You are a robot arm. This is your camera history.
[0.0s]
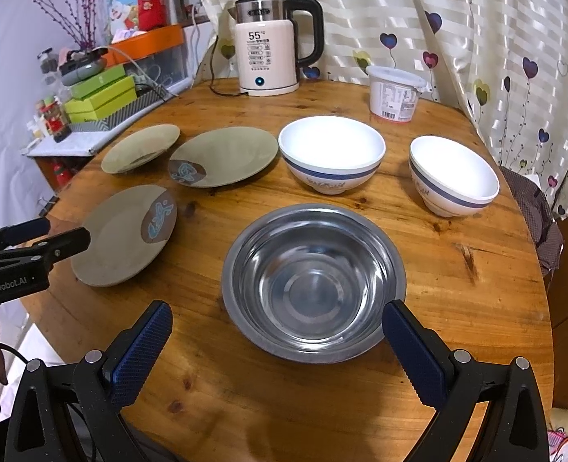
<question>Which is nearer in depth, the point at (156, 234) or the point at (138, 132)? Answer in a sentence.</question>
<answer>In the depth comparison of the point at (156, 234) and the point at (138, 132), the closer one is the point at (156, 234).</answer>
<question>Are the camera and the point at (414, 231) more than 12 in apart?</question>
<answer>Nope</answer>
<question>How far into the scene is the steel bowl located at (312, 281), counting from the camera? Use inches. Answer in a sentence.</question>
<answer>The distance from the camera to the steel bowl located at (312, 281) comes out to 8.0 in.</answer>
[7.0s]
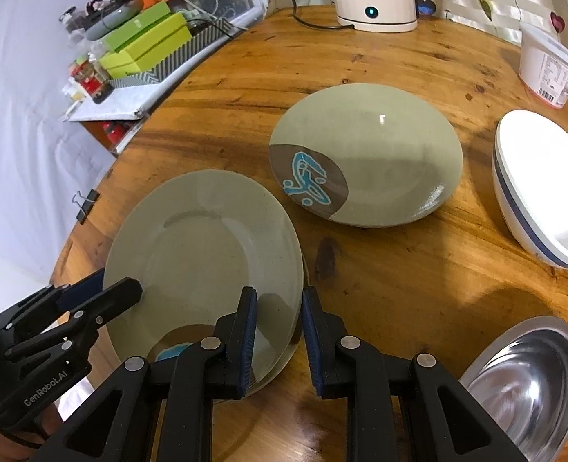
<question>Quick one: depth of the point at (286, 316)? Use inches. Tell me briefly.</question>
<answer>The depth of the point at (286, 316) is 4.5 in.</answer>
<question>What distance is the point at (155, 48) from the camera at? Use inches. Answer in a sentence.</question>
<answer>In camera coordinates, the point at (155, 48) has a depth of 14.1 in.</answer>
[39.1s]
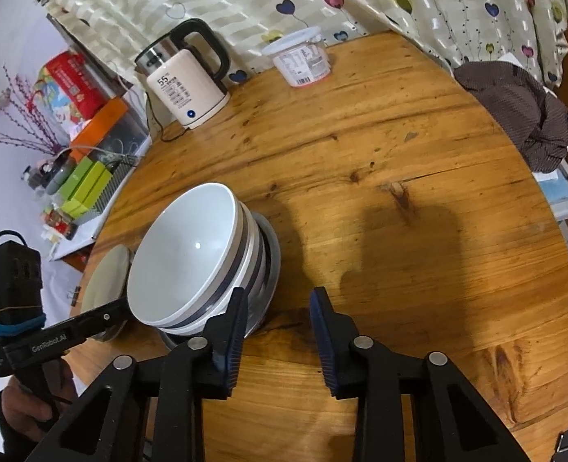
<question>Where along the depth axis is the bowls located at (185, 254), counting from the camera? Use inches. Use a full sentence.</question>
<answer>The distance from the camera to the bowls located at (185, 254) comes out to 8.0 in.</answer>
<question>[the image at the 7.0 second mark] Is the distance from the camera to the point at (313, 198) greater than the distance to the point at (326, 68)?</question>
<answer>Nope</answer>
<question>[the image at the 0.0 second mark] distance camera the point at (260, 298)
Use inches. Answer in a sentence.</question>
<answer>Measured from the camera, the point at (260, 298) is 7.3 in away.</answer>
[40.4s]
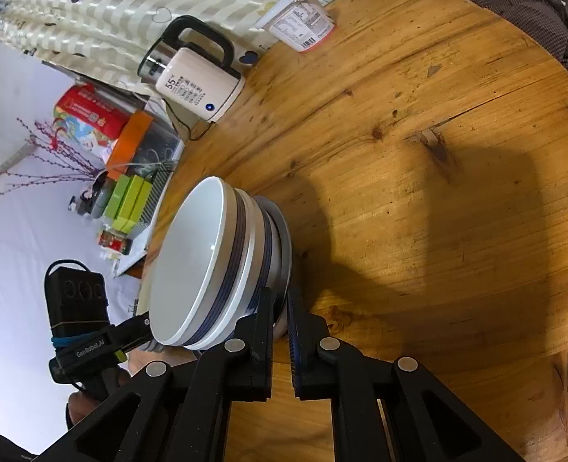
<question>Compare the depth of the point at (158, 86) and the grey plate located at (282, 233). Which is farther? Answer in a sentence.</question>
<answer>Depth comparison of the point at (158, 86) and the grey plate located at (282, 233): the farther is the point at (158, 86).</answer>
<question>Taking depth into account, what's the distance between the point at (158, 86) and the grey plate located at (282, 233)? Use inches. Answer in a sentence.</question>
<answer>In the real scene, the point at (158, 86) and the grey plate located at (282, 233) are separated by 20.9 in, point to point.</answer>
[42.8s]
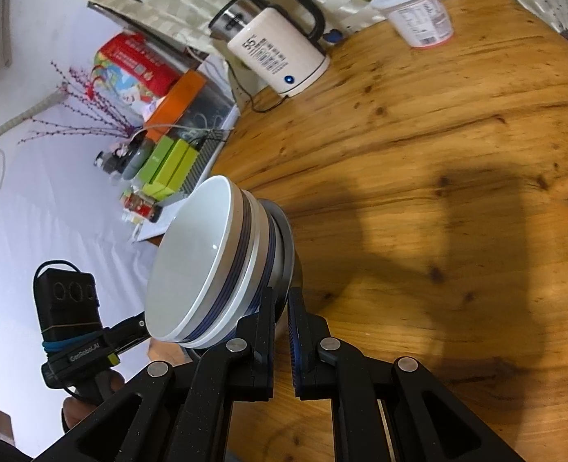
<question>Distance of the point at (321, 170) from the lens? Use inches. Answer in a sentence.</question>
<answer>Seen from the camera, the point at (321, 170) lies at a depth of 11.6 in.</answer>
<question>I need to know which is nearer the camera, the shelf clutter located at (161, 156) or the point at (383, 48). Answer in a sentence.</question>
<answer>Comparing how far the shelf clutter located at (161, 156) and the point at (383, 48) are from the camera, the nearer is the point at (383, 48).</answer>
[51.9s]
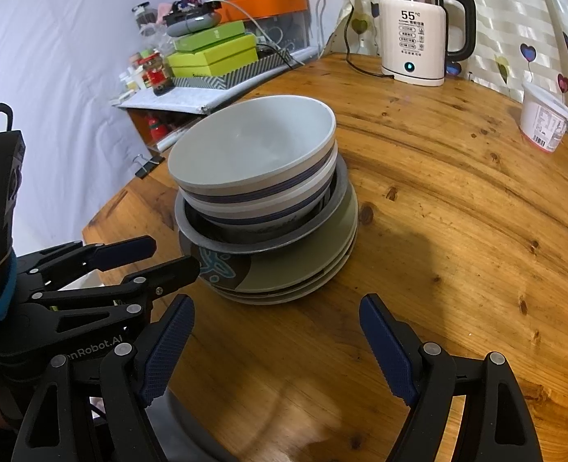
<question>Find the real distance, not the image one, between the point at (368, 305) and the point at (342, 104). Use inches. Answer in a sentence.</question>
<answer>A string stretched from the point at (368, 305) to the point at (342, 104) would measure 13.7 in.</answer>
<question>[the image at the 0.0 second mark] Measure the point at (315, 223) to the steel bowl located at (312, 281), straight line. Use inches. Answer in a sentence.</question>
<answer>A straight line from the point at (315, 223) to the steel bowl located at (312, 281) would be 1.9 in long.</answer>
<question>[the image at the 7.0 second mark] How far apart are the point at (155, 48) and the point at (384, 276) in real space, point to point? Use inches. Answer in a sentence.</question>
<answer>The segment joining the point at (155, 48) and the point at (384, 276) has a length of 21.6 in.</answer>
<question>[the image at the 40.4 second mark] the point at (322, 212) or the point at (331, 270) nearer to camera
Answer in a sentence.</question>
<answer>Measured from the camera, the closer of the point at (322, 212) and the point at (331, 270) is the point at (331, 270).</answer>
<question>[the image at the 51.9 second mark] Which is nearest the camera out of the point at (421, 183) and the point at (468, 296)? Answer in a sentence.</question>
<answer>Of the point at (421, 183) and the point at (468, 296), the shallower in depth is the point at (468, 296).</answer>
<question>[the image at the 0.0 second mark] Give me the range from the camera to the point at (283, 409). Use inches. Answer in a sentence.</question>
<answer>From the lens, the point at (283, 409) is about 5.5 in away.</answer>
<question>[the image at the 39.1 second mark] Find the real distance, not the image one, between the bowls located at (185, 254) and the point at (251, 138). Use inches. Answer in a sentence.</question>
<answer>From the bowls located at (185, 254) to the point at (251, 138) it is 9.1 in.</answer>
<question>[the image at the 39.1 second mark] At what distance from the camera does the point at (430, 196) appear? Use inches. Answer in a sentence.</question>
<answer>From where the picture was taken, the point at (430, 196) is about 6.9 in away.</answer>
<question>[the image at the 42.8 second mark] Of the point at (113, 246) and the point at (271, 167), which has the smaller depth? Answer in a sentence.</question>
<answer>Of the point at (271, 167) and the point at (113, 246), the one nearer the lens is the point at (271, 167).</answer>
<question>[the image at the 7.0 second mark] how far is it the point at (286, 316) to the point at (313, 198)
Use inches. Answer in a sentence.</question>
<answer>The estimated distance from the point at (313, 198) to the point at (286, 316) is 3.1 in.</answer>
